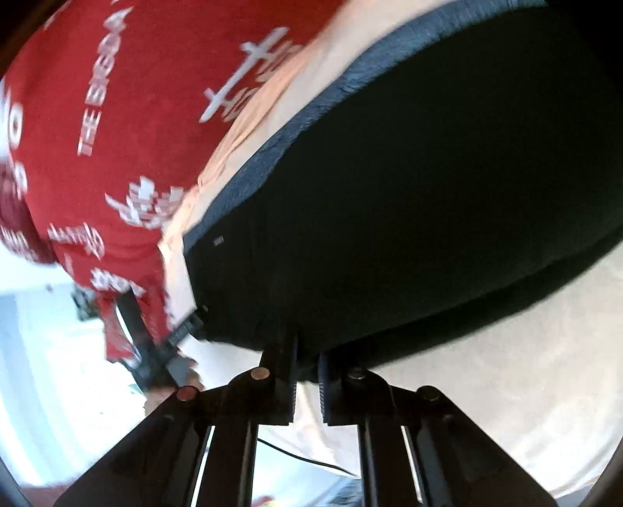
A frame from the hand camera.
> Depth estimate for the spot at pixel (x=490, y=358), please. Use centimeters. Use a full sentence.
The distance between the lens and the spot at pixel (x=490, y=358) is 11.1 cm.
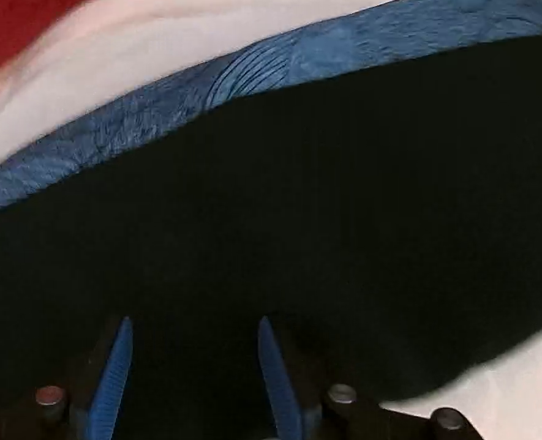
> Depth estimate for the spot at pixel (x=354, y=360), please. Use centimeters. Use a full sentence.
The distance between the lens and the spot at pixel (x=354, y=360) is 13.2 cm.
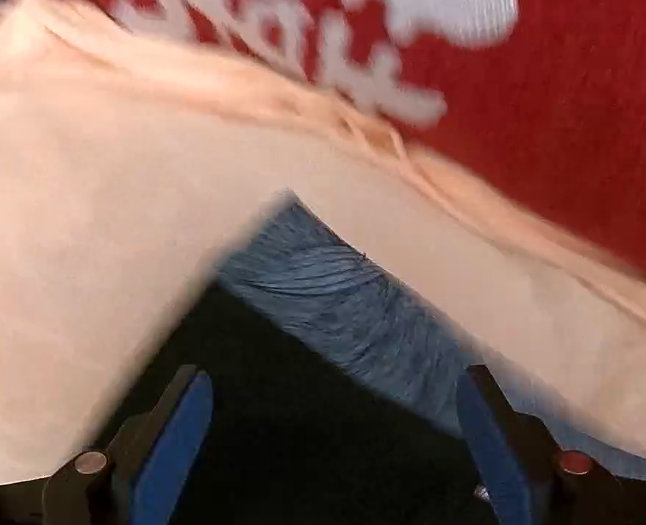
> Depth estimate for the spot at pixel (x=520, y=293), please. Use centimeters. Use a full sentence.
The distance between the lens and the spot at pixel (x=520, y=293) is 22.5 cm.
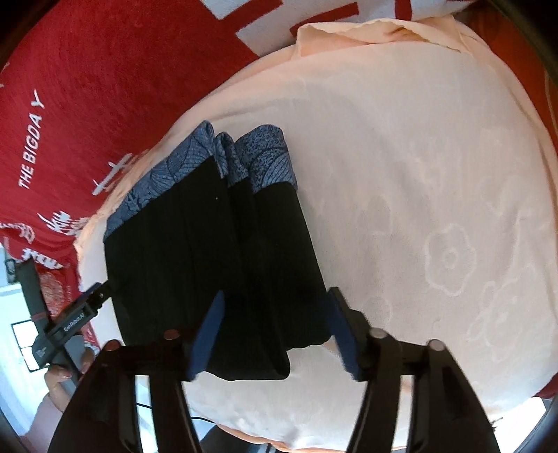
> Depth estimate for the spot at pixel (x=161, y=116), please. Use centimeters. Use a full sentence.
The distance between the lens and the spot at pixel (x=161, y=116) is 19.3 cm.
